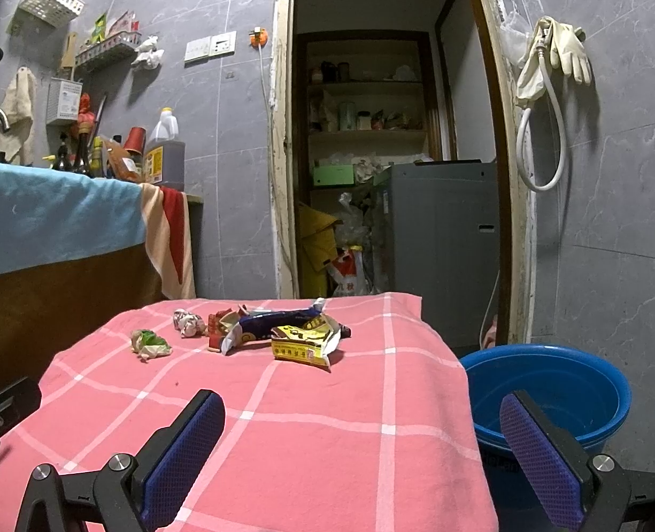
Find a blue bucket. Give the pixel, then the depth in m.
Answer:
(551, 389), 0.421 m

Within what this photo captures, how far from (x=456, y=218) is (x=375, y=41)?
1.672 m

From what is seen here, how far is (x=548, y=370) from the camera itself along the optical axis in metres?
0.425

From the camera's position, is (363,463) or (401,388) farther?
(401,388)

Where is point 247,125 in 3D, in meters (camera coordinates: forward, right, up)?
(0.869, -0.235, 0.404)

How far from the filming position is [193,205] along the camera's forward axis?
0.897m

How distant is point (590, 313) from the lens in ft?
2.228

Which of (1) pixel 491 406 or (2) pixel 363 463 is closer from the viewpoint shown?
(2) pixel 363 463

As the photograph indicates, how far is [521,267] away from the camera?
0.884 meters

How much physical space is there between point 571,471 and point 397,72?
2.448m

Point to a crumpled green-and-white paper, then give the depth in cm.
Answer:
(149, 344), 32.2 cm

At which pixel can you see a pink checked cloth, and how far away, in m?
[310,421], 0.213 m

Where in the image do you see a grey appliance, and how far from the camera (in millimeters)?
(438, 239), 1235 millimeters

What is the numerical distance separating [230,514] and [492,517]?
6.24 inches

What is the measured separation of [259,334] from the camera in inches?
14.00

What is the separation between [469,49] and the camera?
1.384 metres

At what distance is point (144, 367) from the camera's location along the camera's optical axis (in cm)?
29.4

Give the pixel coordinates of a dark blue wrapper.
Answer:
(278, 322)

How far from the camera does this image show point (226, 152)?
879 mm

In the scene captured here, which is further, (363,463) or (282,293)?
(282,293)

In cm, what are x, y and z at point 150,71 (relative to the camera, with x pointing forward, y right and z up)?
(85.5, -61.2, 66.9)

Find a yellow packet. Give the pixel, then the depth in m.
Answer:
(305, 346), 0.293 m

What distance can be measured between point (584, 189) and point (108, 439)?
1.055m
